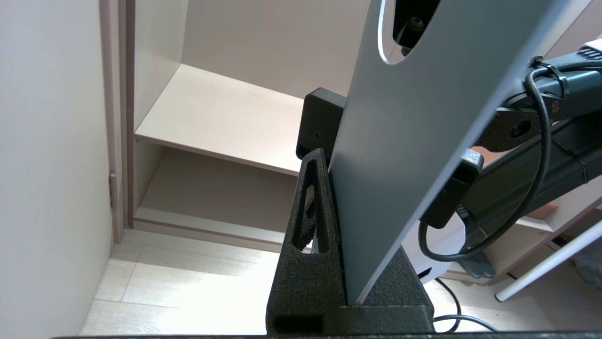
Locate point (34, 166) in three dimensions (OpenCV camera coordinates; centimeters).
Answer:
(-38.9, -0.9, 44.0)

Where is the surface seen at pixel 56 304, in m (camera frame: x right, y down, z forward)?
(-0.490, 0.262, 0.604)

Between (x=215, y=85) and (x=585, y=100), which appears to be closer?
(x=585, y=100)

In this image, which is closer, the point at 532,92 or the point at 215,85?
the point at 532,92

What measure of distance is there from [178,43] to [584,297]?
2.383 metres

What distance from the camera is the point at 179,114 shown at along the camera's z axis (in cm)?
90.8

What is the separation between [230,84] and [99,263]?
706mm

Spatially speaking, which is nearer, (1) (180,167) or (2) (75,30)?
(2) (75,30)

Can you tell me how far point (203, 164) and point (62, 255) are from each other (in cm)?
67.8

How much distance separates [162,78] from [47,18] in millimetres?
530

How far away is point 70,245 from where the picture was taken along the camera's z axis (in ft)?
2.014

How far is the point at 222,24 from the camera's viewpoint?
1044 millimetres

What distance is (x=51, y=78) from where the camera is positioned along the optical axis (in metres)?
0.443

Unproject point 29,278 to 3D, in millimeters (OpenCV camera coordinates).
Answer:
(-439, 169, 488)

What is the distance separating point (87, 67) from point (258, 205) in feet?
2.488

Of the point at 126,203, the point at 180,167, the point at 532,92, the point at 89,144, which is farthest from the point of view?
the point at 180,167

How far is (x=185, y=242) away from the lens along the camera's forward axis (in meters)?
1.038

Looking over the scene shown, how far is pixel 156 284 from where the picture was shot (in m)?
0.913

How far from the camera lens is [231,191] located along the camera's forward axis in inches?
47.07

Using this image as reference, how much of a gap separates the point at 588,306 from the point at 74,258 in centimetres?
234.7

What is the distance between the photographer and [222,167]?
125.6 centimetres

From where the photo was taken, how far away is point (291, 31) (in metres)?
1.070

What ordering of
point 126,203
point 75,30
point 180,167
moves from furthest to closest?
point 180,167
point 126,203
point 75,30
